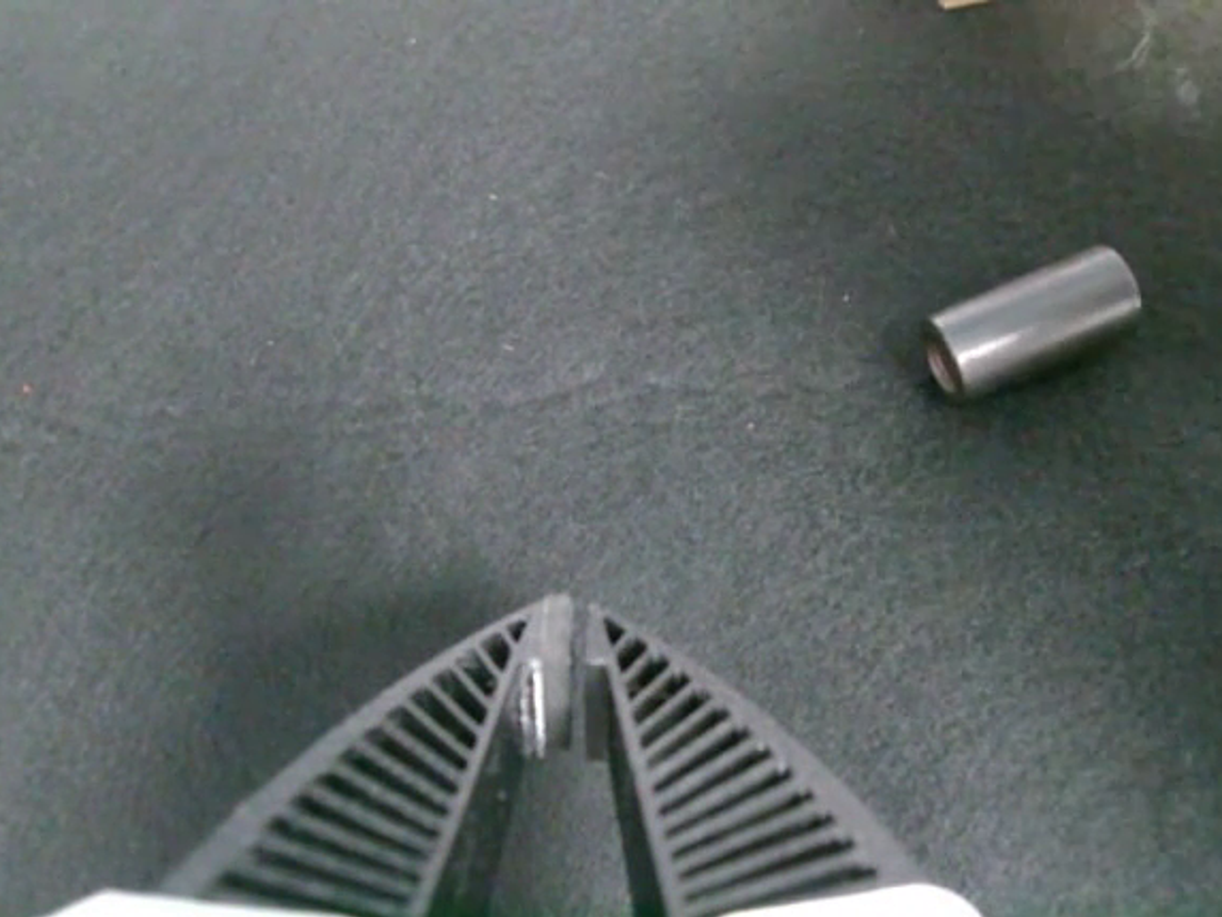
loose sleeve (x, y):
(1033, 320)
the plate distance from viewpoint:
not in the image
